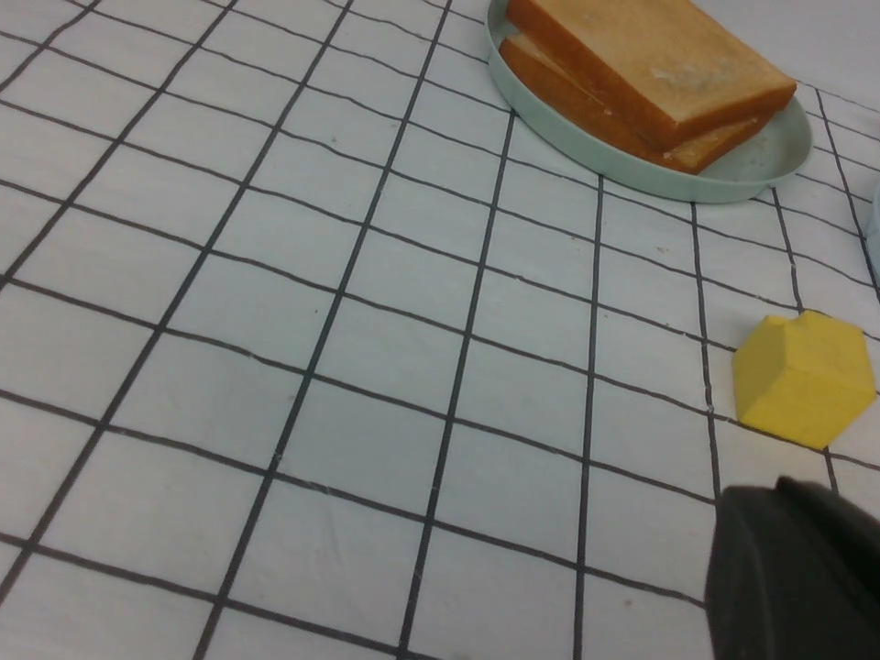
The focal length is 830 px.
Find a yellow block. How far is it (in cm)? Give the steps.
Pixel: (806, 378)
Endpoints: (735, 352), (873, 401)
Apparent span = √((873 - 735)² + (401 - 352)²) = 146 px
Actual span ≈ 5.2 cm
Depth = focal length × actual span / apparent span = 830 × 5.2 / 146 = 29.6 cm
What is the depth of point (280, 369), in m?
0.263
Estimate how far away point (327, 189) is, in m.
0.329
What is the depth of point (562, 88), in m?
0.402
